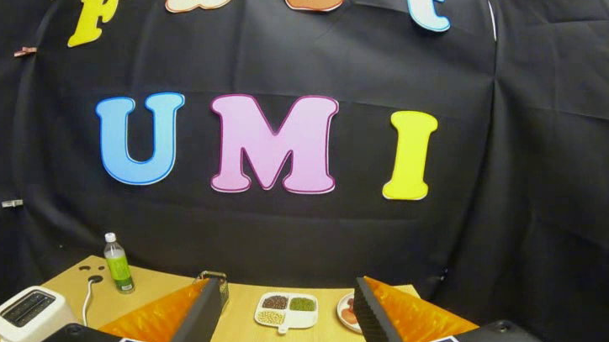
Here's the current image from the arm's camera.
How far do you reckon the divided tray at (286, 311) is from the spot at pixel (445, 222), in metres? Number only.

0.633

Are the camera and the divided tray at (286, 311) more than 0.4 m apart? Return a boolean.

True

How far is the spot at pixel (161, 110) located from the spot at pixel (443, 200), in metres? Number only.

0.981

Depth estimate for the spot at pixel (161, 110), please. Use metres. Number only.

0.751

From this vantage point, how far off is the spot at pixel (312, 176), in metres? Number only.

0.800

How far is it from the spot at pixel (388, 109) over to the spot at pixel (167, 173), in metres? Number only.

0.714

